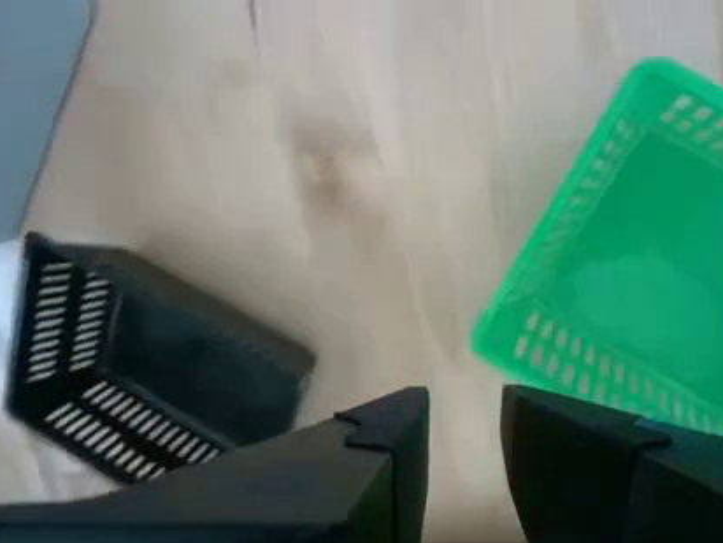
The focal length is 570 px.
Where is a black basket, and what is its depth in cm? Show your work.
Location: (155, 380)
Edges: (88, 461), (184, 283)
Apparent size = √((184 − 88)² + (461 − 283)²) = 202 px
True size ≈ 11.6 cm
Distance = focal length × true size / apparent size = 570 × 11.6 / 202 = 32.7 cm
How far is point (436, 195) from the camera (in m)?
0.272
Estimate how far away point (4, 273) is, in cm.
36.1
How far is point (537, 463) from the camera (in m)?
0.086
